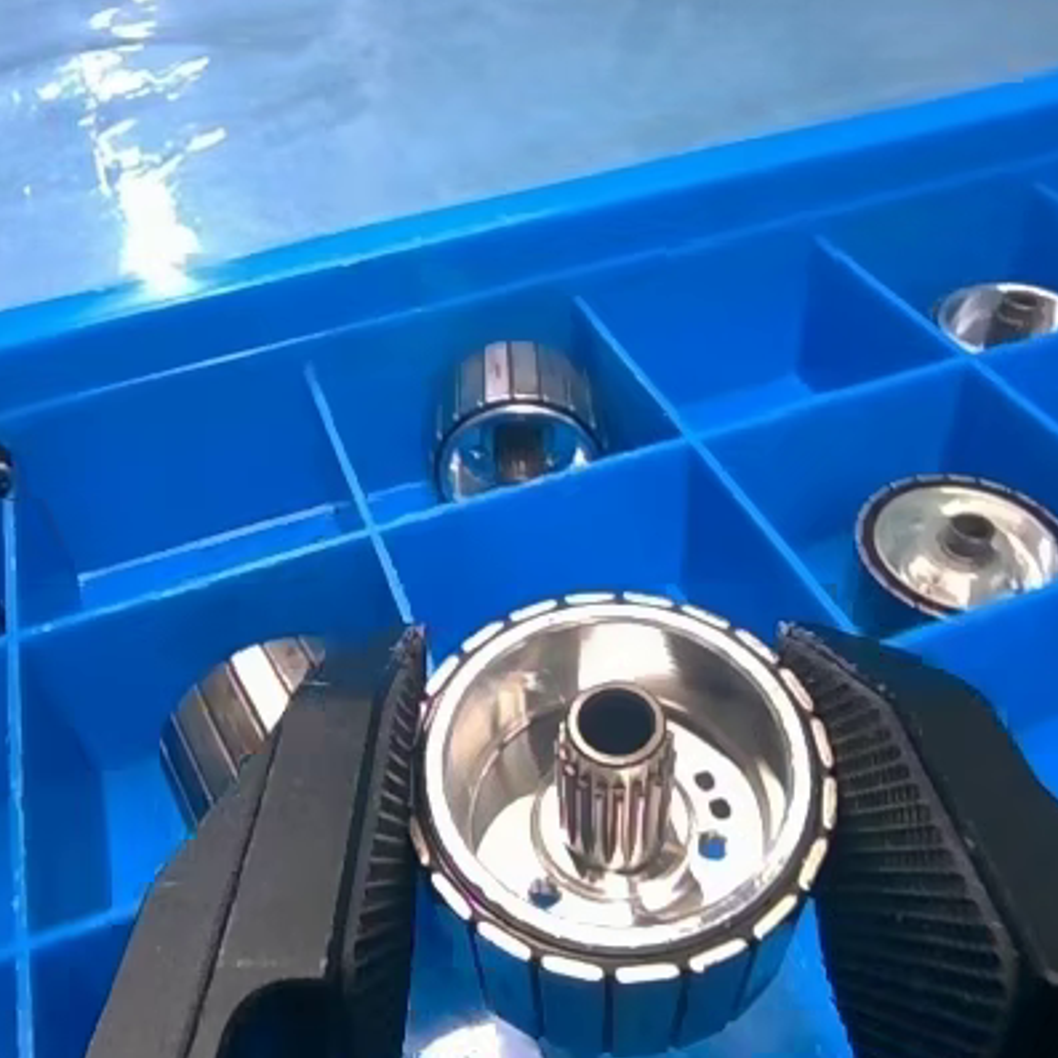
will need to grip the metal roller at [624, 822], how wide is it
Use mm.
About 32 millimeters.
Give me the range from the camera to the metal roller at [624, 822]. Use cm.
About 8.1 centimeters.
